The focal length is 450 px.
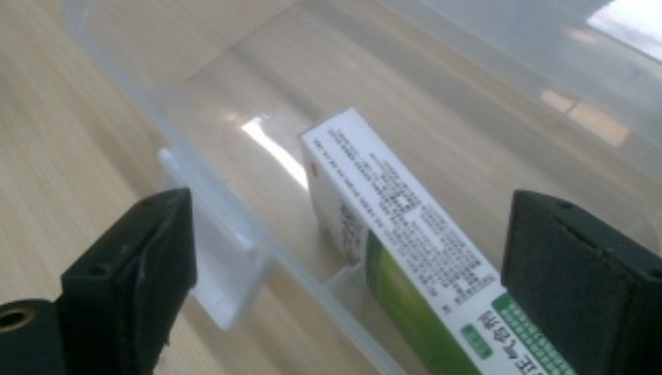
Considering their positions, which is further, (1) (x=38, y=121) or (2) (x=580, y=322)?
(1) (x=38, y=121)

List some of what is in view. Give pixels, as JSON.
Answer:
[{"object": "clear bin", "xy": [212, 69]}]

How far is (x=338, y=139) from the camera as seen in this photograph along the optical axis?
186 mm

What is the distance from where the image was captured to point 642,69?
0.32 m

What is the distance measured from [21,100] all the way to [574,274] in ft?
1.28

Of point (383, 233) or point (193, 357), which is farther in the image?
point (193, 357)

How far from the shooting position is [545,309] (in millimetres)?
90

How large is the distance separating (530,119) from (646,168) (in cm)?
7.2

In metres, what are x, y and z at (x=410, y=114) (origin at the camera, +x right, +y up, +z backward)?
(0.054, 0.049, -0.309)

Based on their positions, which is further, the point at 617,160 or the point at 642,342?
the point at 617,160

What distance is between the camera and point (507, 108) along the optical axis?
30.8 cm

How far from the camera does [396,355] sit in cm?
23.7

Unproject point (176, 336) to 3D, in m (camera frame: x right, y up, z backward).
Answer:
(-0.085, -0.082, -0.245)

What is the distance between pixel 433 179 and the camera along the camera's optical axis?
0.28m

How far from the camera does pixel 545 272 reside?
0.294 ft

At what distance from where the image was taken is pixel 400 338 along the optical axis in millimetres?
240

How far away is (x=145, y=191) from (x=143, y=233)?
23.4 cm

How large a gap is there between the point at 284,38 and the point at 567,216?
0.30 meters
